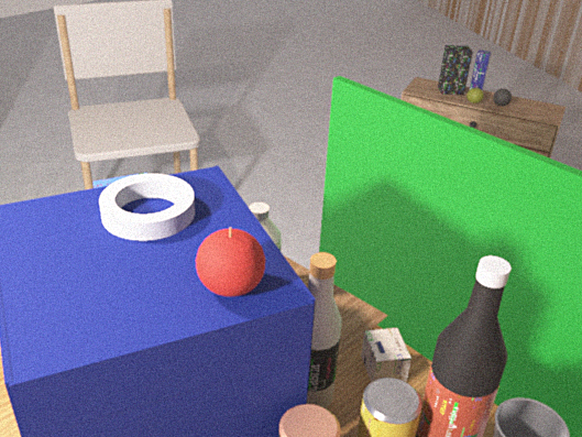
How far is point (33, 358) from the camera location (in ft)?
1.886

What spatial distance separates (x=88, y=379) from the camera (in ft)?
1.906

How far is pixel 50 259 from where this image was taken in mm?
695

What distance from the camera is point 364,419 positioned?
72.9cm

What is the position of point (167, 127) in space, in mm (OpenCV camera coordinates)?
(-458, -340, 2396)

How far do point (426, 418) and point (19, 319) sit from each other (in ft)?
1.516

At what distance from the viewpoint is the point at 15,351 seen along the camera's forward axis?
1.904 feet

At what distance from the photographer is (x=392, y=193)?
4.435ft

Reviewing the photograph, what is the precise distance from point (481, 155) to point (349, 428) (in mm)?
569

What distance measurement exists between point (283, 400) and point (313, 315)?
0.120 meters

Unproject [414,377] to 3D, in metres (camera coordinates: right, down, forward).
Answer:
(0.175, 0.225, 0.917)

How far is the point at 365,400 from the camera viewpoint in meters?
0.725

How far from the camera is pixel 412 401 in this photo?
72.4 centimetres

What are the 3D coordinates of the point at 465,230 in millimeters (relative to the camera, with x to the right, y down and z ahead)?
(337, 23, 1247)

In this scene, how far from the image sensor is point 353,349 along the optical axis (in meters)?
0.957
